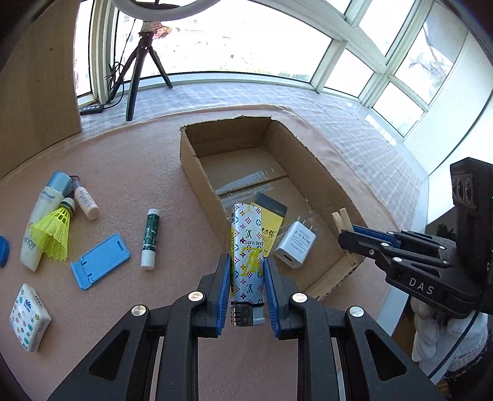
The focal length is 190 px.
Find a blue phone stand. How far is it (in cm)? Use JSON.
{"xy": [100, 261], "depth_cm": 16.2}
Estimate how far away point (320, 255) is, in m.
0.26
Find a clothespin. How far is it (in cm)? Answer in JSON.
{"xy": [340, 221], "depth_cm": 17.0}
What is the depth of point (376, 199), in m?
0.39
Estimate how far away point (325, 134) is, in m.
0.48
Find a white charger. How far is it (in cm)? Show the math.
Location: (294, 244)
Endpoints: (284, 263), (307, 228)
Size in pixels = sqrt((307 - 284)^2 + (263 - 228)^2) = 42 px
Actual size ≈ 5.3 cm
Distance = focal length * actual size / size in pixels = 190 * 5.3 / 42 = 24.0 cm
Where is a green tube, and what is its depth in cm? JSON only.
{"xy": [150, 237], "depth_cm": 18.7}
